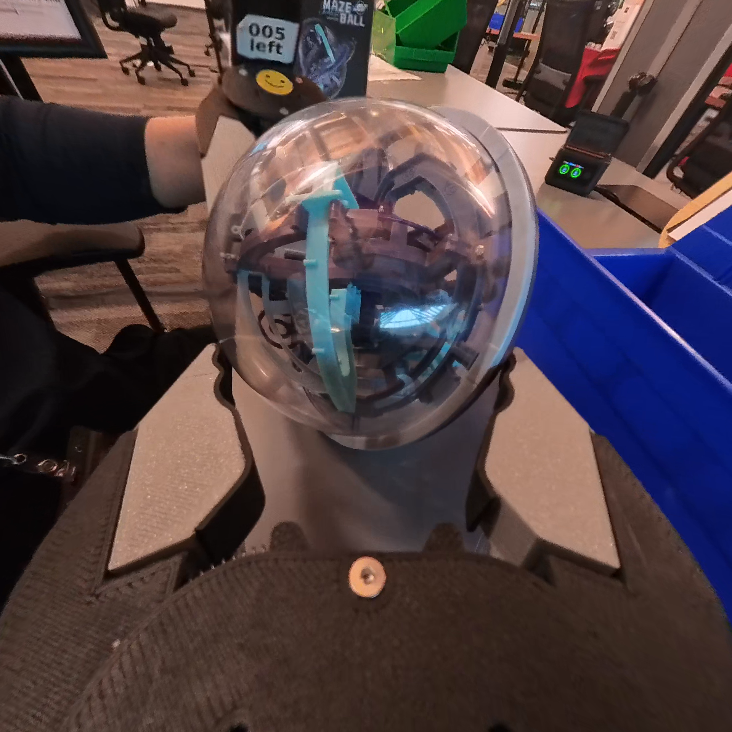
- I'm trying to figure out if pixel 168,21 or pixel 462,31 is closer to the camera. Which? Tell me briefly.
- Going with pixel 462,31.
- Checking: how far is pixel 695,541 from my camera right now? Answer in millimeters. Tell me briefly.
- It's 142 mm away.
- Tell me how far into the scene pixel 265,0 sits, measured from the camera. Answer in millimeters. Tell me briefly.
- Roughly 188 mm from the viewpoint.
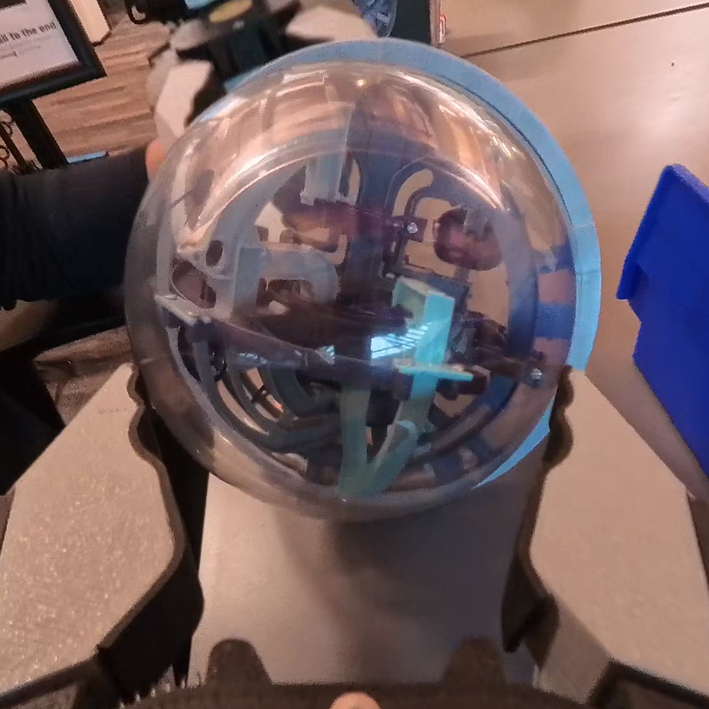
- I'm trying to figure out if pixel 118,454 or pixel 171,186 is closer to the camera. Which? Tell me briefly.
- Going with pixel 118,454.
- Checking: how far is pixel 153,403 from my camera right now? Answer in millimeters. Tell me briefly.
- It's 134 mm away.
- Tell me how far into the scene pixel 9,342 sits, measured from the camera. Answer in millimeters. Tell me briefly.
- Roughly 447 mm from the viewpoint.
